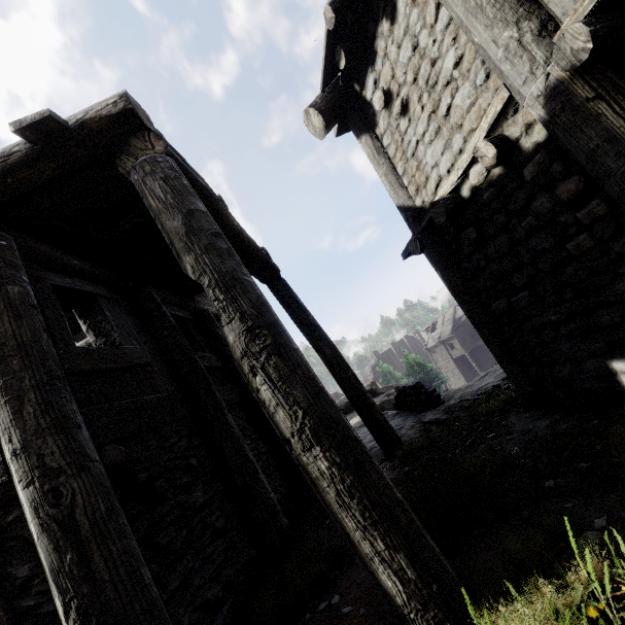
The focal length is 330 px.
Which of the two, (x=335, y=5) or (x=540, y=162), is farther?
(x=335, y=5)

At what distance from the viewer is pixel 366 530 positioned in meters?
2.01

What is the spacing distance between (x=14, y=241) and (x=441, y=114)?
537 cm

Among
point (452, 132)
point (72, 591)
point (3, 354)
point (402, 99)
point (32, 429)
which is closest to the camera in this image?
point (72, 591)

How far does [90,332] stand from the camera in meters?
4.53

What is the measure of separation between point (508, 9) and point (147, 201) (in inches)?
143

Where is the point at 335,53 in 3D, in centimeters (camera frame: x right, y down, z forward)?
(34, -400, 503)

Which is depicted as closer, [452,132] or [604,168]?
[604,168]

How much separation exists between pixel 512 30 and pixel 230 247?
314cm

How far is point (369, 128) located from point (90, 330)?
17.6 feet

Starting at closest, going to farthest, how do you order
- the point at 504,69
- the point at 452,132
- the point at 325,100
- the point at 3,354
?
the point at 3,354
the point at 504,69
the point at 452,132
the point at 325,100

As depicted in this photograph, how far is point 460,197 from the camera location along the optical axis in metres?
4.33

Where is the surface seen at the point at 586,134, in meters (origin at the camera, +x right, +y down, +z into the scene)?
(2.23, -1.45, 2.68)

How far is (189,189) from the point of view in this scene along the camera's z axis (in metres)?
2.96

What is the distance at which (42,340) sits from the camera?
3046 mm

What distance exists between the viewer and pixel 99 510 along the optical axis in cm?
254

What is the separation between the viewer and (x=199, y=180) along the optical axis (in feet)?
12.5

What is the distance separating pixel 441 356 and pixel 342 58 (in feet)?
152

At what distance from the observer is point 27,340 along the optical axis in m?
2.93

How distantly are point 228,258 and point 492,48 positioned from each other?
3160 millimetres

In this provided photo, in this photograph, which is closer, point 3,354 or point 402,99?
point 3,354

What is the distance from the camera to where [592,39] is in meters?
2.43

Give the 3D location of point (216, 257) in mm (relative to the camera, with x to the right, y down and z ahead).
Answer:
(-762, -432, 2603)
